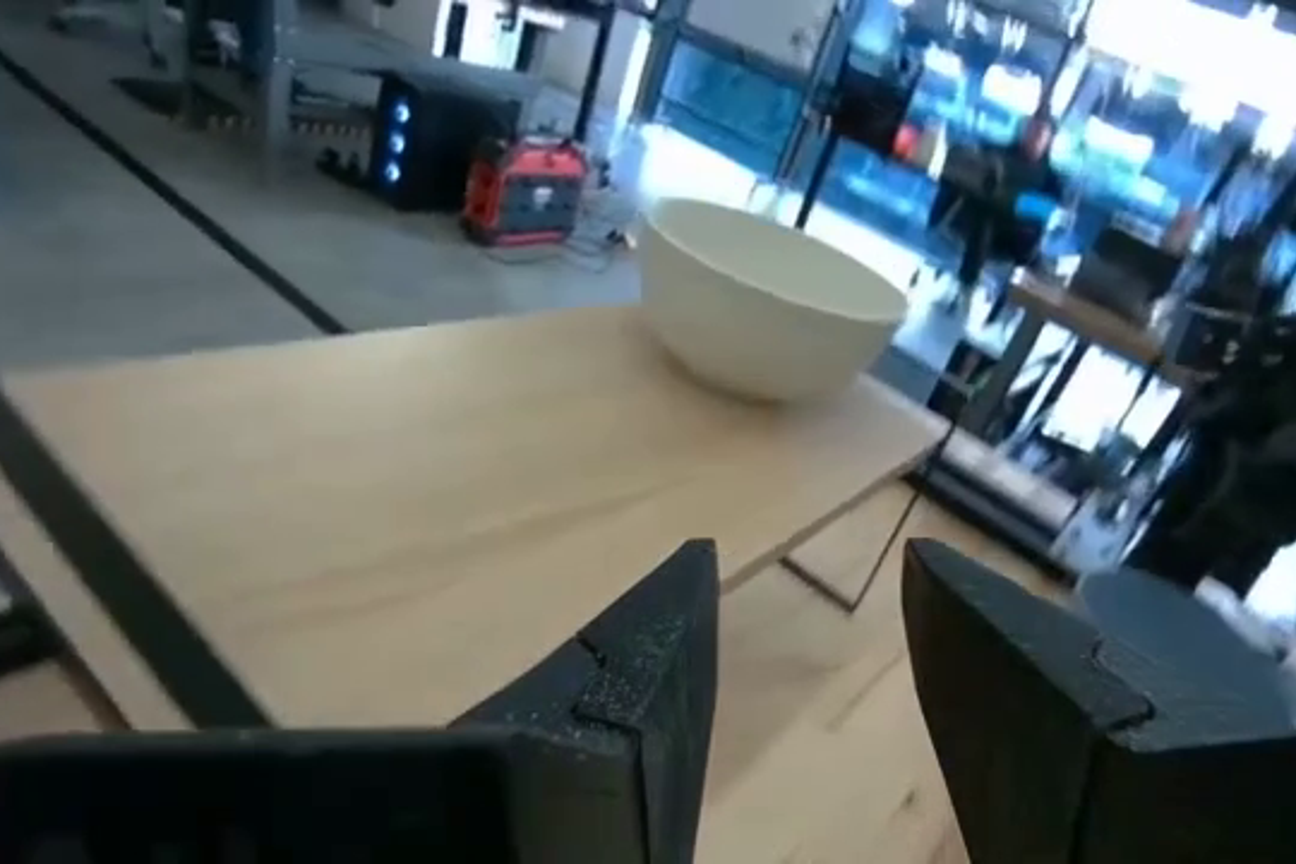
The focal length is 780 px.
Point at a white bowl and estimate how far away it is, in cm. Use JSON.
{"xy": [774, 315], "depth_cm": 36.3}
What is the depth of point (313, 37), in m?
3.240
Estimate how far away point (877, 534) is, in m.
0.664
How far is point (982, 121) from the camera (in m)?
3.836
